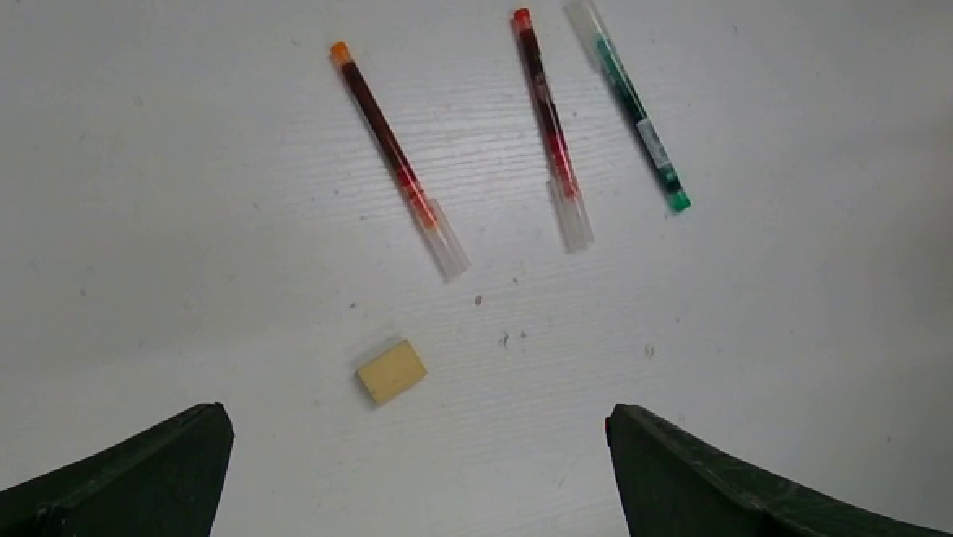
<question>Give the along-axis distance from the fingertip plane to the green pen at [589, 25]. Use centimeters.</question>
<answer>About 30.5 cm.</answer>
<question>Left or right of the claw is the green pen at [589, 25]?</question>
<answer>Right.</answer>
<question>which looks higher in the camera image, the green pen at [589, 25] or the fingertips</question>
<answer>The green pen at [589, 25].</answer>
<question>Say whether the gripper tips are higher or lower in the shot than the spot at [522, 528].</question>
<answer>Higher.</answer>
